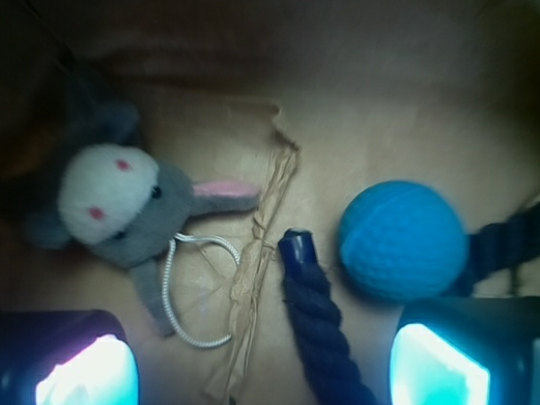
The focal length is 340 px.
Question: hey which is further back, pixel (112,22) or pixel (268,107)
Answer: The farther one is pixel (268,107).

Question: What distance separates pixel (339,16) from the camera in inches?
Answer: Looks like 5.0 inches.

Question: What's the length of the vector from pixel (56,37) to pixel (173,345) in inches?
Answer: roughly 4.6 inches

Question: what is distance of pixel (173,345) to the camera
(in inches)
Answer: Approximately 4.7 inches.

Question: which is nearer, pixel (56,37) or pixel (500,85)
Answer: Pixel (56,37), it seems.

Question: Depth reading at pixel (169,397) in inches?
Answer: Looks like 4.5 inches.

